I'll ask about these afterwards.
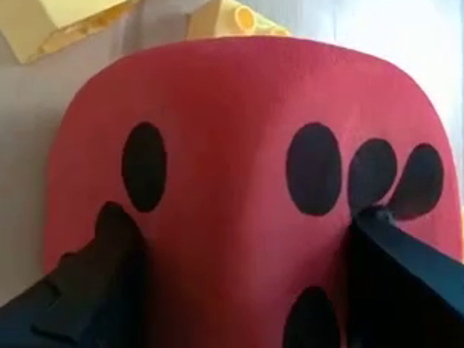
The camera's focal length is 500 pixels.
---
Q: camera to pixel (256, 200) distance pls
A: Around 82 millimetres.
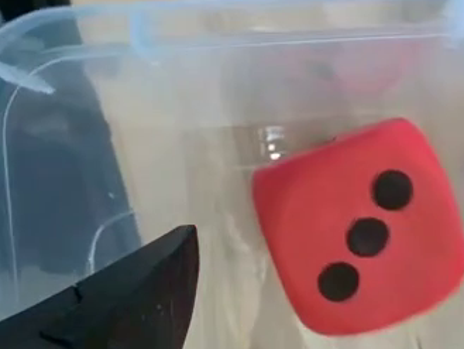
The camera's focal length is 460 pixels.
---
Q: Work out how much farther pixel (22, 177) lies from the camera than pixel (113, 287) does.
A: Looks like 218 millimetres.
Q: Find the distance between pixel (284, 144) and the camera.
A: I'd say 268 millimetres.
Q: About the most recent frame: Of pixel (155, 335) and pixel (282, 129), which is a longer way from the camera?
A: Pixel (282, 129) is further.
